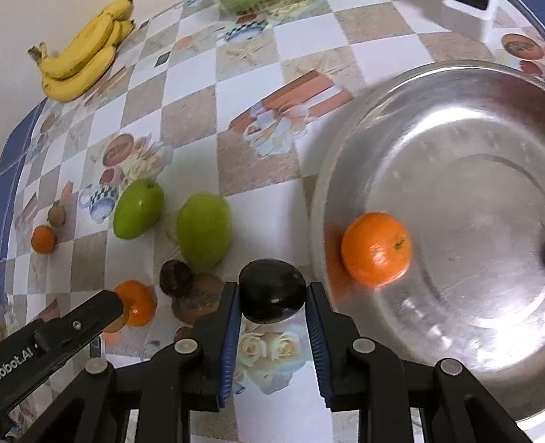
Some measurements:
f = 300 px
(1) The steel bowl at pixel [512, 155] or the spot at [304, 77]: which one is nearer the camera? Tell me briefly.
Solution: Going with the steel bowl at pixel [512, 155].
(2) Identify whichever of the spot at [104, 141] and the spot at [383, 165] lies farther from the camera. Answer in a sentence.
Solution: That would be the spot at [104, 141].
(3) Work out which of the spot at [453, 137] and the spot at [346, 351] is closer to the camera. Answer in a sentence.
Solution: The spot at [346, 351] is closest.
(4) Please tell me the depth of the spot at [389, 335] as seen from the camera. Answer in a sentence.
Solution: The depth is 15.3 cm.
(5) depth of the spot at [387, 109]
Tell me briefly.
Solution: Somewhere near 17.3 cm.
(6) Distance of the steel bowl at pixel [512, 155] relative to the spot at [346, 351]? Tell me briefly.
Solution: Estimated: 19.0 cm.
